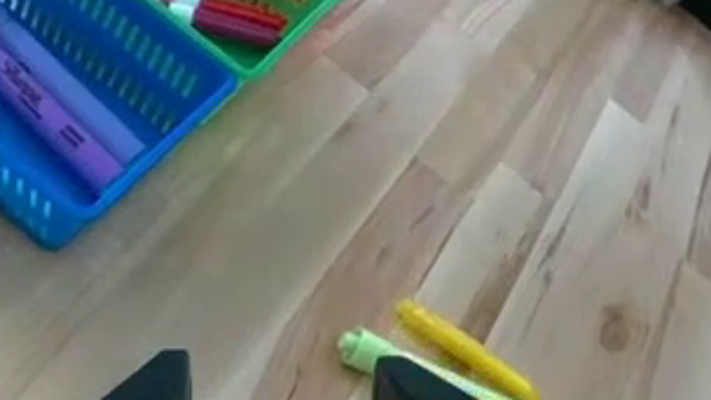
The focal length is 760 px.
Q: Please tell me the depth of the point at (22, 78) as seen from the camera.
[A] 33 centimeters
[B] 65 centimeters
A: [A] 33 centimeters
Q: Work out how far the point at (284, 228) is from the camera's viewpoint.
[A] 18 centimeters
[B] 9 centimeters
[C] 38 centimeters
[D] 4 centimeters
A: [C] 38 centimeters
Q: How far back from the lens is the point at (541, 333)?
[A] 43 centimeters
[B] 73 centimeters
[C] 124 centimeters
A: [A] 43 centimeters
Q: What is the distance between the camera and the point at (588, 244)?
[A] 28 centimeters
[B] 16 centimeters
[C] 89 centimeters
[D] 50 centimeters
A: [D] 50 centimeters
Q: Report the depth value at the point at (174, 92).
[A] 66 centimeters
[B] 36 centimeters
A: [B] 36 centimeters
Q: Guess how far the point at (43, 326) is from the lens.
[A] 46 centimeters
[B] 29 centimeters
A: [B] 29 centimeters
